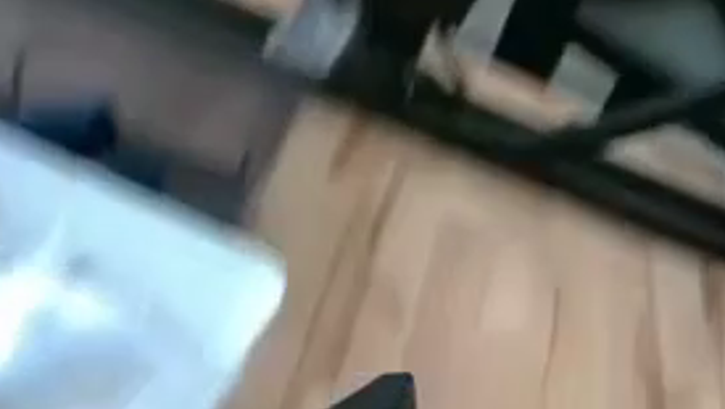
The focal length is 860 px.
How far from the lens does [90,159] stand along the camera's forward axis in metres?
0.51

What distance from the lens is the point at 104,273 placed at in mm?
447

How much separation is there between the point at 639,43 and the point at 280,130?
444 millimetres

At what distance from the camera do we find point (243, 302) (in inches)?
16.42

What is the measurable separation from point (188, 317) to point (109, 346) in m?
0.04

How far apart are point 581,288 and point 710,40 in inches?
20.07

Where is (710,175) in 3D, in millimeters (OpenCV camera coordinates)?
(345, -31, 805)

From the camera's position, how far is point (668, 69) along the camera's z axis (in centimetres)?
86.7

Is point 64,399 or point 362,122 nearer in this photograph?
point 64,399

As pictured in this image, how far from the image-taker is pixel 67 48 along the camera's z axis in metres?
0.62

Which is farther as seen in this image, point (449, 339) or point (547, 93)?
point (547, 93)

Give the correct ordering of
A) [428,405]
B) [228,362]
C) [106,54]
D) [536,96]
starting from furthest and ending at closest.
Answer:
[536,96]
[106,54]
[428,405]
[228,362]

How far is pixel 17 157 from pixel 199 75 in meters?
0.24

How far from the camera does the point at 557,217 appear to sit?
0.68 metres

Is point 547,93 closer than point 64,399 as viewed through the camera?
No

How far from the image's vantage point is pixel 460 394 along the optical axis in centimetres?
49.6

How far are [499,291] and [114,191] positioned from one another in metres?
0.27

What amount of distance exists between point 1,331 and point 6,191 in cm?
7.1

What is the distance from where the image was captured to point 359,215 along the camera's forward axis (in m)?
0.60

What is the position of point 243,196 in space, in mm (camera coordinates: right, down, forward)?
(-71, -4, 572)

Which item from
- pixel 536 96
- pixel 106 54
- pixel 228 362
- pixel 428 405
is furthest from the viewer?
pixel 536 96

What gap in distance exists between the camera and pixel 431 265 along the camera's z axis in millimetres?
581

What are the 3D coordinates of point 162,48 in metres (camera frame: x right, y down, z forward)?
(-0.139, -0.111, 0.670)
